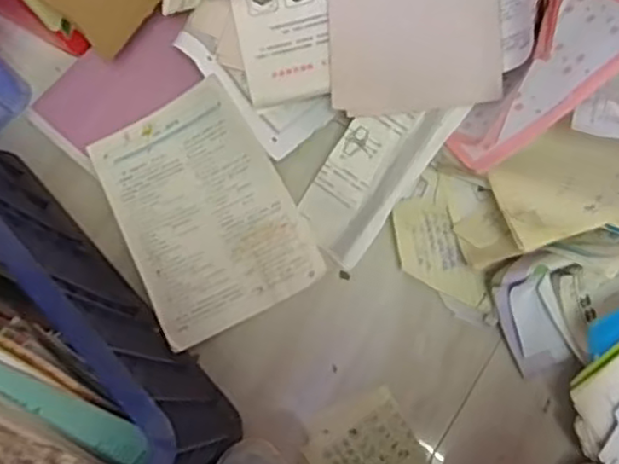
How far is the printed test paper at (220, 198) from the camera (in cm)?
80.2
